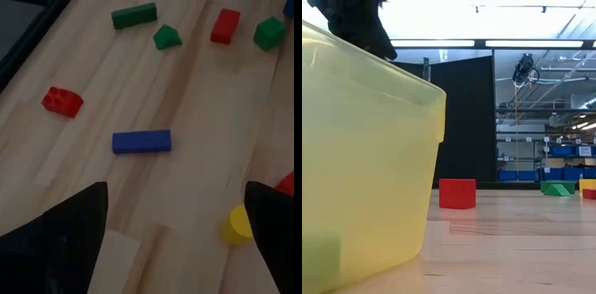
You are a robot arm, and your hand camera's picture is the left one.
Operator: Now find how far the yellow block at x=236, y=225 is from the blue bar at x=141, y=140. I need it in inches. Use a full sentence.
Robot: The blue bar at x=141, y=140 and the yellow block at x=236, y=225 sit about 6.0 inches from each other.
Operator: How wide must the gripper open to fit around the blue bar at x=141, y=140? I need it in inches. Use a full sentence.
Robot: A gripper closing on the blue bar at x=141, y=140 needs an opening of about 1.1 inches.
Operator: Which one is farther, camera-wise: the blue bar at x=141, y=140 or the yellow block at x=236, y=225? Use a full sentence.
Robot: Depth comparison of the blue bar at x=141, y=140 and the yellow block at x=236, y=225: the farther is the blue bar.
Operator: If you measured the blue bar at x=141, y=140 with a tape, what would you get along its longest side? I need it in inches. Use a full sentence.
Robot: The length of the blue bar at x=141, y=140 is about 3.0 inches.
